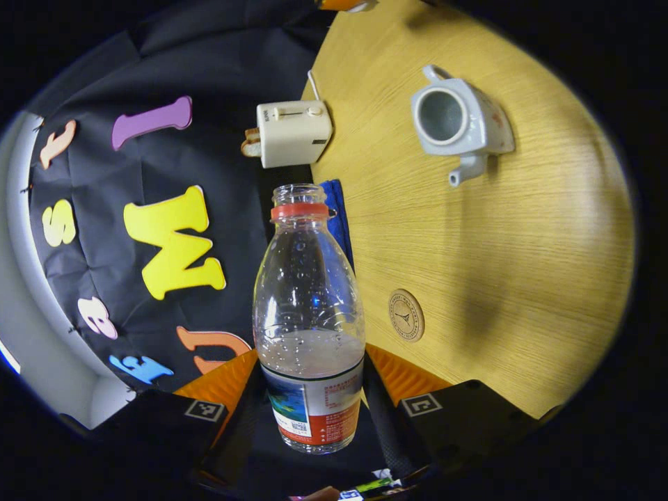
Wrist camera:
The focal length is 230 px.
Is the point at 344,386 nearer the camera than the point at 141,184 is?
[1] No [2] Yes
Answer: [2] Yes
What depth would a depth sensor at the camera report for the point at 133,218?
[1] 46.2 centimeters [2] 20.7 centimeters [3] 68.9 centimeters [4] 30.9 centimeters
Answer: [1] 46.2 centimeters
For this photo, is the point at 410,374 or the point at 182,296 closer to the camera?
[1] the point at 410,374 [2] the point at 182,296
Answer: [1] the point at 410,374
